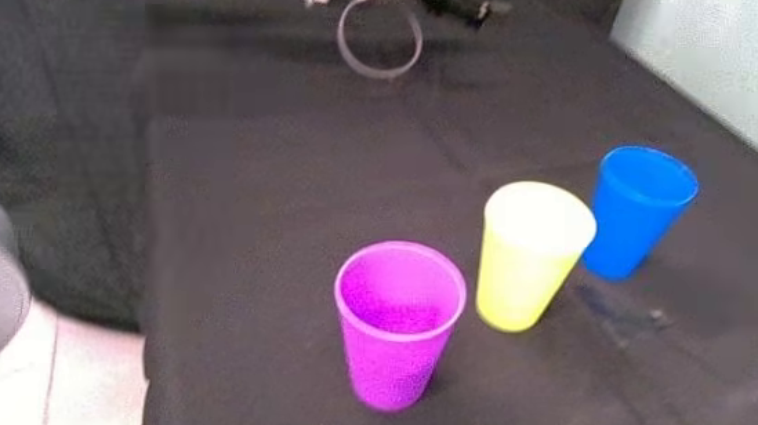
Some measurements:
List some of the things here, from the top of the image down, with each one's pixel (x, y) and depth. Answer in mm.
- blue cup: [639, 192]; 408 mm
- yellow cup: [535, 233]; 330 mm
- purple cup: [399, 304]; 314 mm

